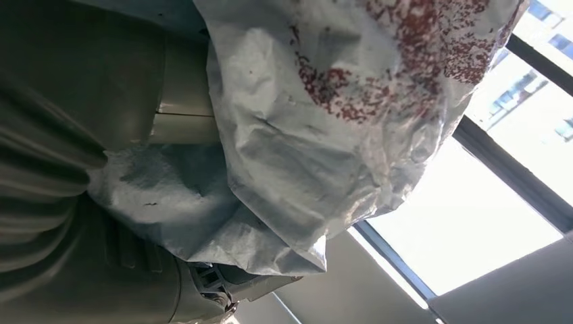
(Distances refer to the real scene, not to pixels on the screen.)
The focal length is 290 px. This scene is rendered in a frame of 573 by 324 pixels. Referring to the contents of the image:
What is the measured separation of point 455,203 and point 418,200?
29.2 centimetres

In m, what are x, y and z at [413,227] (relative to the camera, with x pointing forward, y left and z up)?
(2.664, -1.169, -0.575)

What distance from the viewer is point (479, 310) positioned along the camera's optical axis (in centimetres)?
242.8

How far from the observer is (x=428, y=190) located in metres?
2.546

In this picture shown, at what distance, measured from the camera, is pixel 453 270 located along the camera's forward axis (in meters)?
2.565

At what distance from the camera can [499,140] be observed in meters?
2.294

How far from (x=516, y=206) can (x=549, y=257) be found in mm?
403

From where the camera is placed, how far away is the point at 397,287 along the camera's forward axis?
2646 millimetres

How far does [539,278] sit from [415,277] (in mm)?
906

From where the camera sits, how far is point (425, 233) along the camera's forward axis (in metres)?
2.627

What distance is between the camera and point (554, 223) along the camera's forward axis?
2157 mm

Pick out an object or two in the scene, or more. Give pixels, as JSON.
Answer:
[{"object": "parcel", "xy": [338, 121]}]

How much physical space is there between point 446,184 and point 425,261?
75.8 centimetres

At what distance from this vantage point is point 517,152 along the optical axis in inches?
88.65

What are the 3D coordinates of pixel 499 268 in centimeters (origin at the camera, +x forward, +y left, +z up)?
(228.8, -169.2, -82.4)
